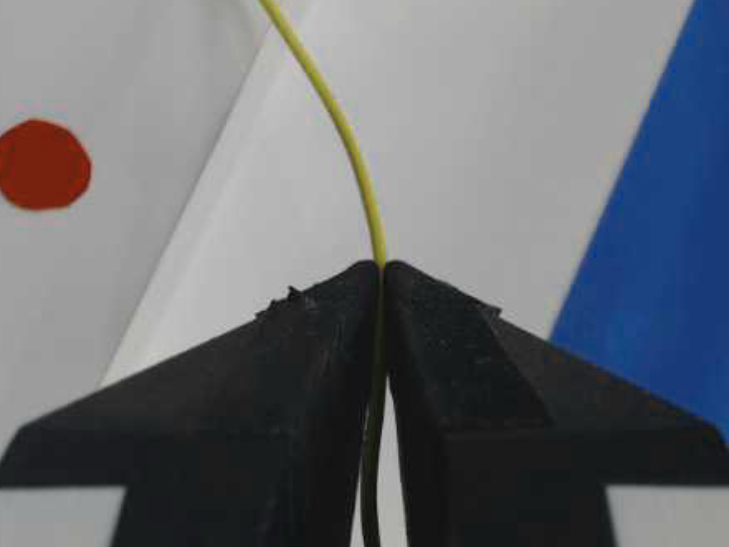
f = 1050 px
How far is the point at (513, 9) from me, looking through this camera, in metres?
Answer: 0.219 m
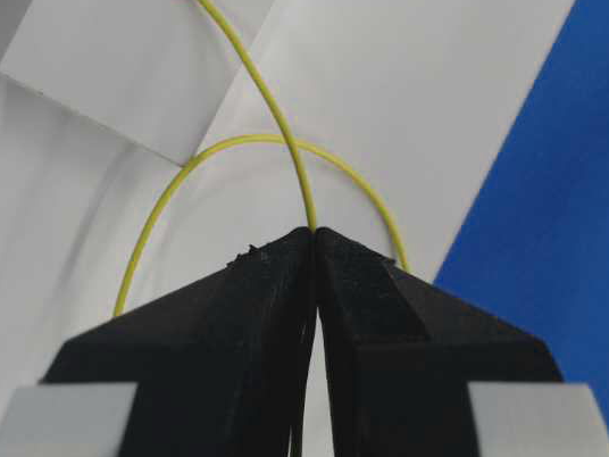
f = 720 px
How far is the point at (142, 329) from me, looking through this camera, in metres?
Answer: 0.084 m
